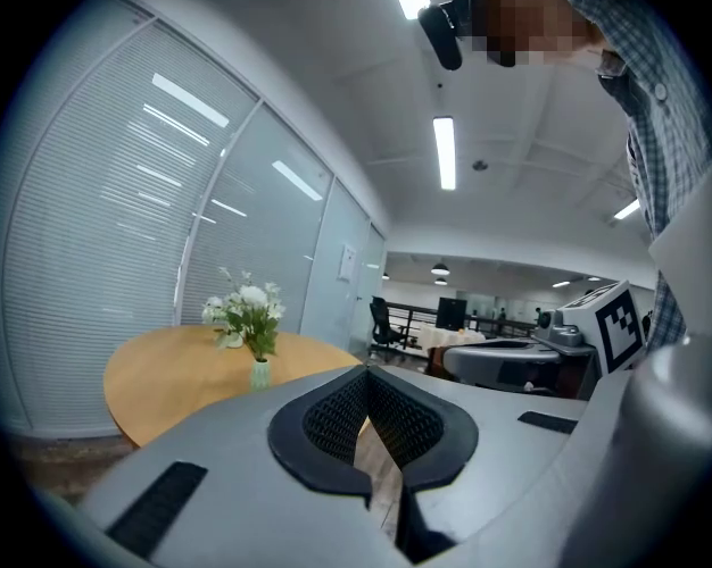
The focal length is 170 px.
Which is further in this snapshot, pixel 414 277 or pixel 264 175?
pixel 414 277

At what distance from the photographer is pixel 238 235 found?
1018 mm

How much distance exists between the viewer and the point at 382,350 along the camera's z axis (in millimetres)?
3361

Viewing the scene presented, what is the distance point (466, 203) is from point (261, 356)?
405.4 centimetres

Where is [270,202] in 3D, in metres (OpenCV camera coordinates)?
(-0.669, -0.629, 1.184)

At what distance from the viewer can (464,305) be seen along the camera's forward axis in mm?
2261

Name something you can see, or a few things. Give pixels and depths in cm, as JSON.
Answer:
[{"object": "flowers", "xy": [250, 310], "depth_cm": 35.5}]

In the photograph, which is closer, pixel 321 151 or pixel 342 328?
pixel 321 151

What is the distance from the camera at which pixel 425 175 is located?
2.765 m

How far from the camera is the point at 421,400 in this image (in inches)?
2.45

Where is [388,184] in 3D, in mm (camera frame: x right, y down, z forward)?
(663, -2069, 3227)

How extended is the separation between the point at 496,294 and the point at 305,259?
5.062 metres

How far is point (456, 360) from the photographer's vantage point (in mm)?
127

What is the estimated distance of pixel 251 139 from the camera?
90.4cm

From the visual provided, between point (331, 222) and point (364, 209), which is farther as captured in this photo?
point (364, 209)

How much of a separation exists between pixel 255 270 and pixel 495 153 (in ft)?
11.224

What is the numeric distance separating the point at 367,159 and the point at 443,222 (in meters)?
1.919

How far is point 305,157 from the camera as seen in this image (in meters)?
1.377
